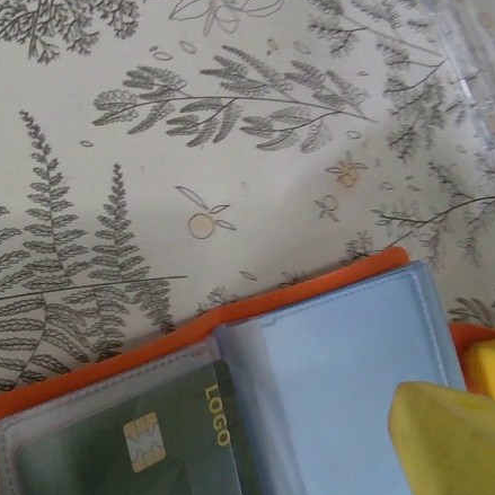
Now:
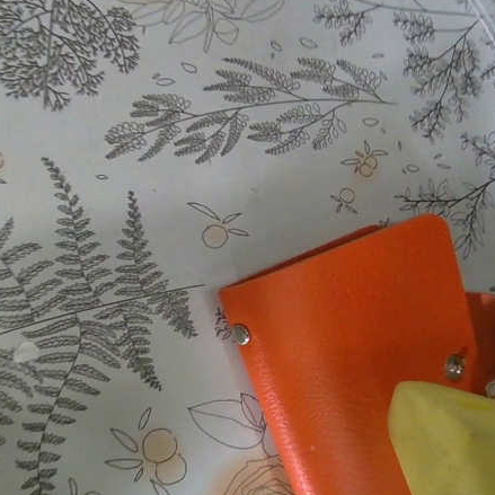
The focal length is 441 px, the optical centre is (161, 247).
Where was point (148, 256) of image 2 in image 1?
[129, 238]
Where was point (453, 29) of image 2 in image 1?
[425, 64]
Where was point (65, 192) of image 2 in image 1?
[44, 153]
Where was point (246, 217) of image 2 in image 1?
[234, 210]
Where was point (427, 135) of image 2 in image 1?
[401, 157]
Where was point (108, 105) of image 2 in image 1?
[101, 68]
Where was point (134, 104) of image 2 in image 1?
[129, 73]
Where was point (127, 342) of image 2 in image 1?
[99, 332]
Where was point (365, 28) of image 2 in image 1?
[353, 46]
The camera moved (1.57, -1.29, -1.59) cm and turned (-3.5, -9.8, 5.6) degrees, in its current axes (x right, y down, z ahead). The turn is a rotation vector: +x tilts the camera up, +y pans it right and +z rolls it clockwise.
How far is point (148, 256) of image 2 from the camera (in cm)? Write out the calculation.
In image 1: (129, 238)
Lens distortion: small
Without the rotation = (129, 238) rotated by (3.5, 9.8, -5.6) degrees = (202, 210)
Shift in x = 202 − 148 = 54 px
Pixels from centre = 202 − 161 = 41 px
Depth = (focal length × move right − pixels from centre × move ahead) ÷ shift = (441 × 1.57 − 41 × (-1.59)) ÷ 54 = (692.37 − (-65.19)) ÷ 54 = 757.56 ÷ 54 = 14.0 cm
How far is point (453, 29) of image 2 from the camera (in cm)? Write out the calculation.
In image 1: (425, 64)
Lens distortion: small
Without the rotation = (425, 64) rotated by (3.5, 9.8, -5.6) degrees = (527, -28)
Shift in x = 527 − 453 = 74 px
Pixels from centre = 527 − 161 = 366 px
Depth = (focal length × move right − pixels from centre × move ahead) ÷ shift = (441 × 1.57 − 366 × (-1.59)) ÷ 74 = (692.37 − (-581.94)) ÷ 74 = 1274.31 ÷ 74 = 17.2 cm
